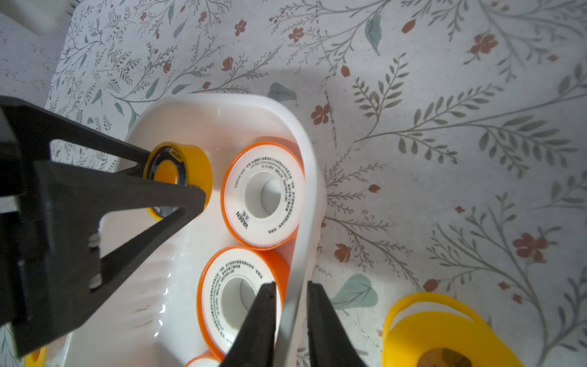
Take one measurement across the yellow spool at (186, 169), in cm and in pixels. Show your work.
True size ~ 4.8 cm
Opposite edges: (151, 152), (212, 183)
Size in the image = sqrt((212 - 151)**2 + (183 - 152)**2) = 68 px
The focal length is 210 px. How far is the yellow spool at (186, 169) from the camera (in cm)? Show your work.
Distance from the camera = focal length * true size / size in the image = 210 * 4.8 / 68 = 14.8 cm
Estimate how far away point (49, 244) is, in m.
0.070
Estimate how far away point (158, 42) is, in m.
0.291
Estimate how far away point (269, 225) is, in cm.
14.3
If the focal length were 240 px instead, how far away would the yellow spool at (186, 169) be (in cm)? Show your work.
Distance from the camera = focal length * true size / size in the image = 240 * 4.8 / 68 = 16.9 cm
